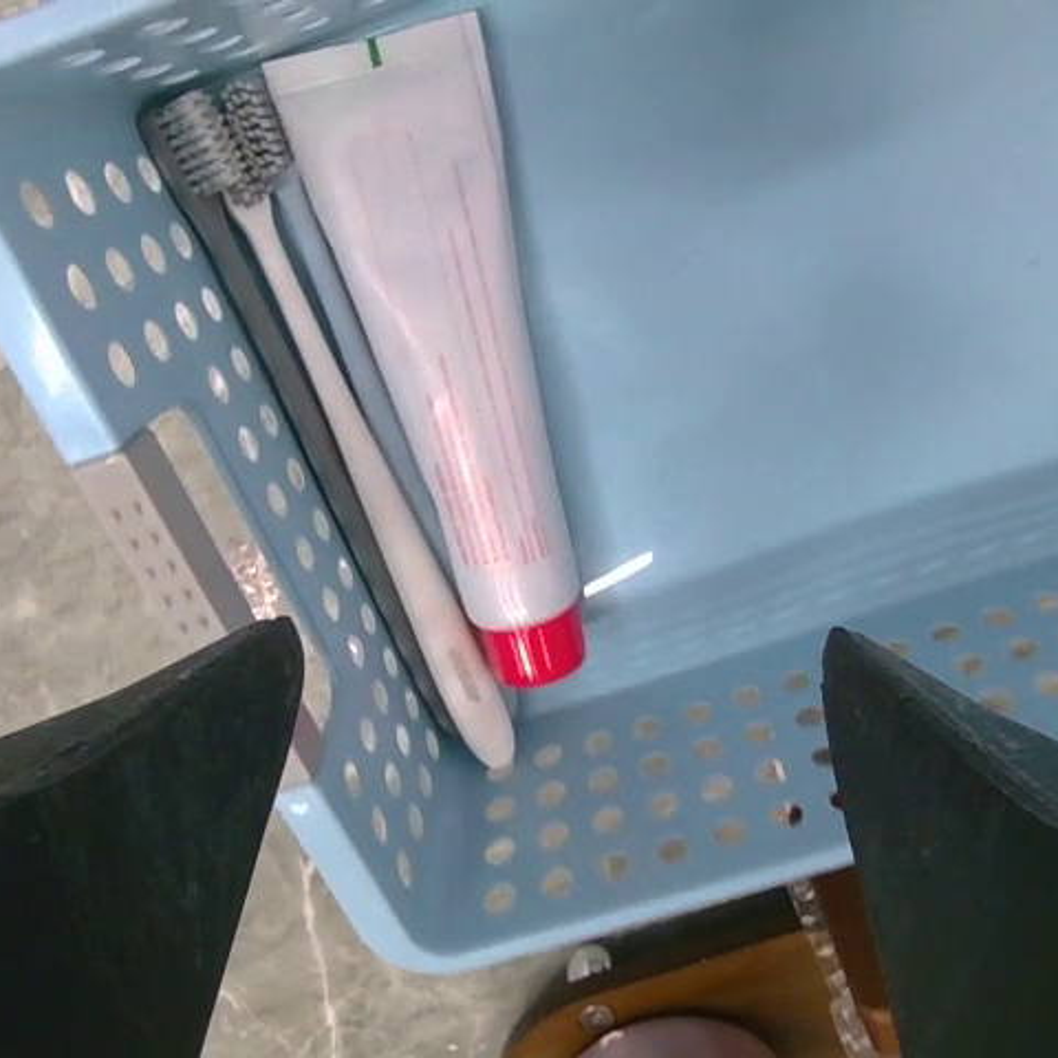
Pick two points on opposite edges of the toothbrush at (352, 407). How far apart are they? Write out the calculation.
Real span ≈ 18.5 cm
Edge pixels: (206, 93), (515, 755)
Span in pixels = √((515 - 206)² + (755 - 93)²) = 731 px
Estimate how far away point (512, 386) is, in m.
0.232
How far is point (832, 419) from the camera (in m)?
0.261
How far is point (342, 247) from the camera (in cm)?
22.1
